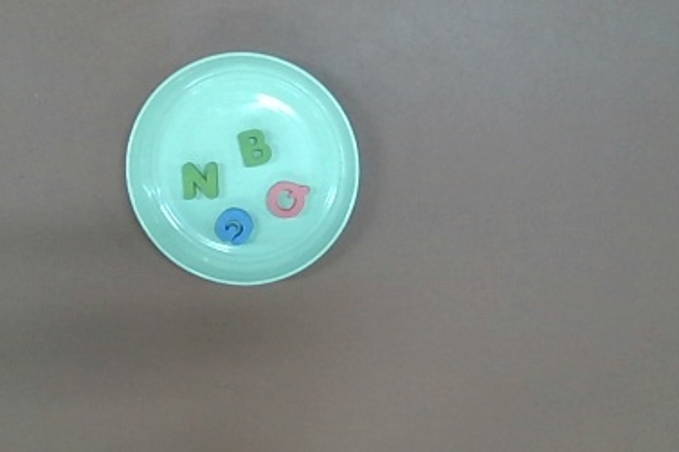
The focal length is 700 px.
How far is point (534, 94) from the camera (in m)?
0.602
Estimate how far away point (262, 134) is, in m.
0.609
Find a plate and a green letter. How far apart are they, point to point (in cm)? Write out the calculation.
Plate: at (244, 148), depth ≈ 61.1 cm
Green letter: at (195, 180), depth ≈ 61.4 cm
Offset in the image plane ≈ 5.1 cm
Depth offset = 61.4 - 61.1 = 0.3 cm
Distance = sqrt(offset in the image plane^2 + depth offset^2) = sqrt(5.1^2 + 0.3^2) = 5.1 cm
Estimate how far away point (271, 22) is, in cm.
59.6
